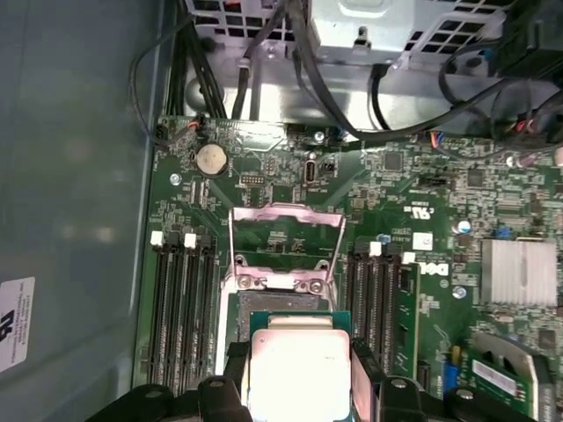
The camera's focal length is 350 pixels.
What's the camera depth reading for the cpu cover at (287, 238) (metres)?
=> 0.232 meters
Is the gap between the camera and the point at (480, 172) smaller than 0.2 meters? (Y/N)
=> N
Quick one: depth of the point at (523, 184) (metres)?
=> 0.240 meters
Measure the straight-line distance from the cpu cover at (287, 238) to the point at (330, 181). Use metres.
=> 0.048 meters
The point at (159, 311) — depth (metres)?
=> 0.222 meters
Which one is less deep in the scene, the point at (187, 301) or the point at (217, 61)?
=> the point at (187, 301)
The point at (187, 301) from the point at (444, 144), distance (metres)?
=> 0.204 meters
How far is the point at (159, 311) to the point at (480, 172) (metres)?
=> 0.235 meters
